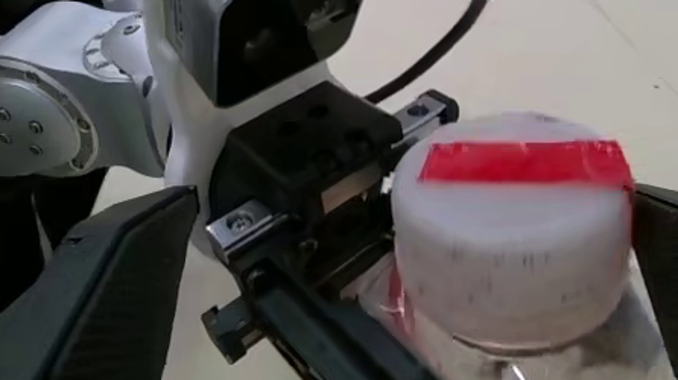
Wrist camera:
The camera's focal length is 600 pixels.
The camera sees the plain red strip at a depth of 9.9 cm.
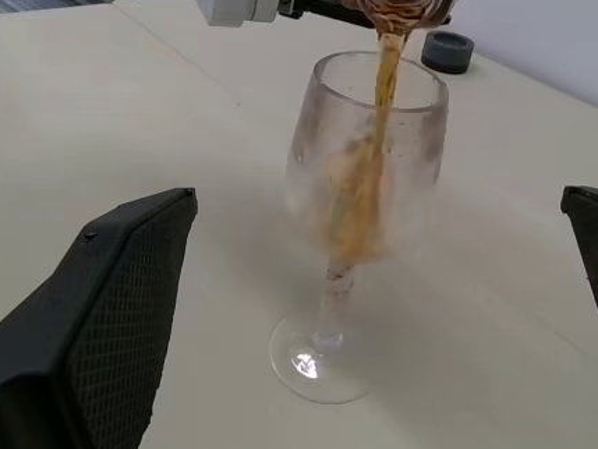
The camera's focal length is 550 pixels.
The camera sees the cap at a depth of 67.8 cm.
